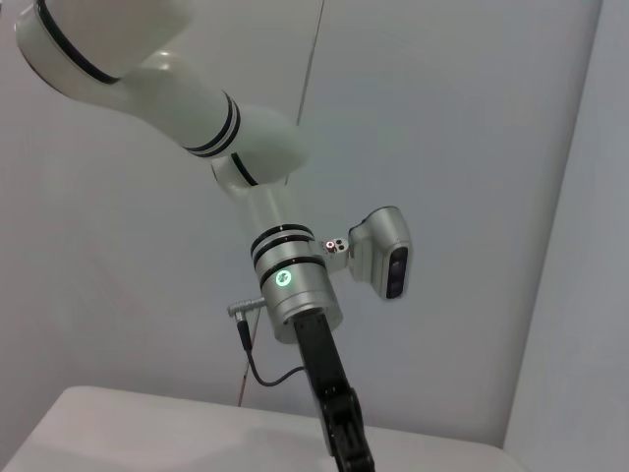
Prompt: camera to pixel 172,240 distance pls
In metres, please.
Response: 0.763 metres

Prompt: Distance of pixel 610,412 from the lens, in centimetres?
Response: 63.8 centimetres

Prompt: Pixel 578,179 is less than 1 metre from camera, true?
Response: yes

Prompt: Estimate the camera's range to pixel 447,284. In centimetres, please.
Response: 80.2 centimetres

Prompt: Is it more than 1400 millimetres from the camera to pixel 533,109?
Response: no

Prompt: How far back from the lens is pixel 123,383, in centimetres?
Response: 78.5 centimetres

